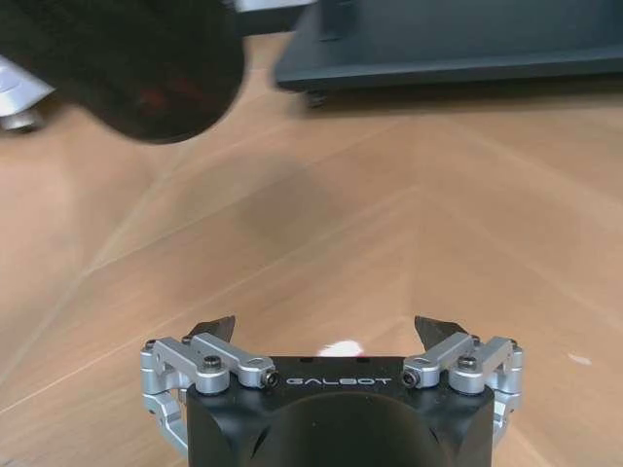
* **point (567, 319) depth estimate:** 34.4 centimetres
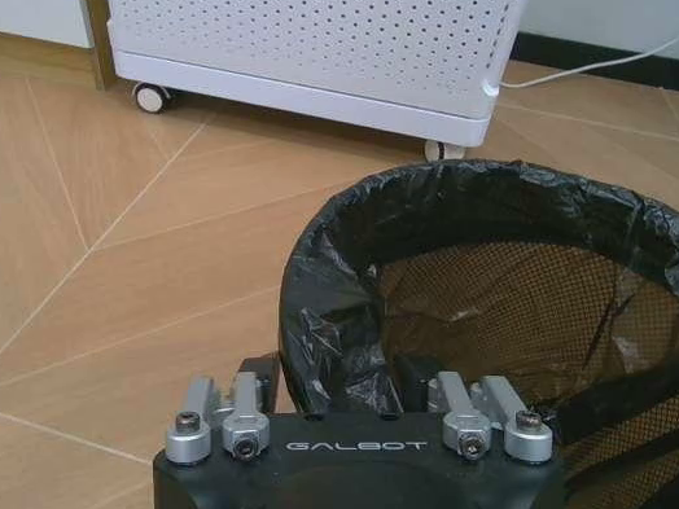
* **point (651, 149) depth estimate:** 90.6 centimetres
